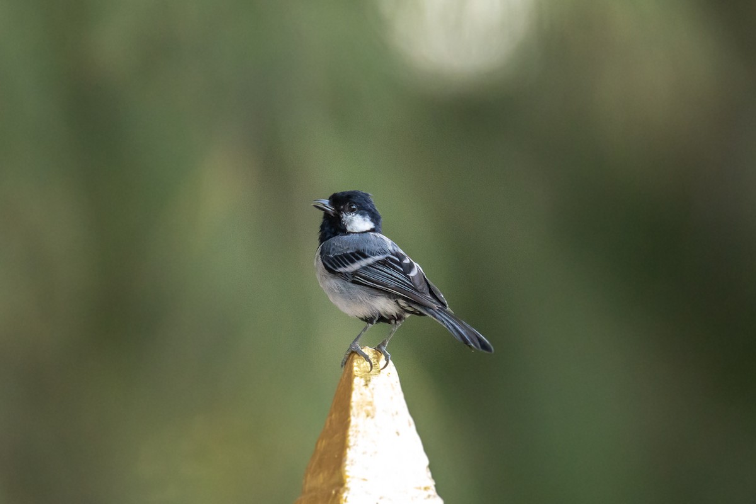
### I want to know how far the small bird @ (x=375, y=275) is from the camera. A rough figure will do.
From where the picture was taken, the small bird @ (x=375, y=275) is about 609 millimeters away.

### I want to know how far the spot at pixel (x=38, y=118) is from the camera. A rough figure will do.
From where the picture was taken, the spot at pixel (x=38, y=118) is about 697 millimeters away.

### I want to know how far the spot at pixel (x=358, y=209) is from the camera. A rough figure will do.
From where the picture was taken, the spot at pixel (x=358, y=209) is about 635 millimeters away.

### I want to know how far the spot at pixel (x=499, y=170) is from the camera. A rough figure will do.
From where the picture was taken, the spot at pixel (x=499, y=170) is about 781 millimeters away.

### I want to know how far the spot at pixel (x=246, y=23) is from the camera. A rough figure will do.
From where the picture was taken, the spot at pixel (x=246, y=23) is about 715 millimeters away.

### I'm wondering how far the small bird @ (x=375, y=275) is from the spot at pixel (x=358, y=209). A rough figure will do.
The real-world distance between the spot at pixel (x=358, y=209) and the small bird @ (x=375, y=275) is approximately 44 millimeters.

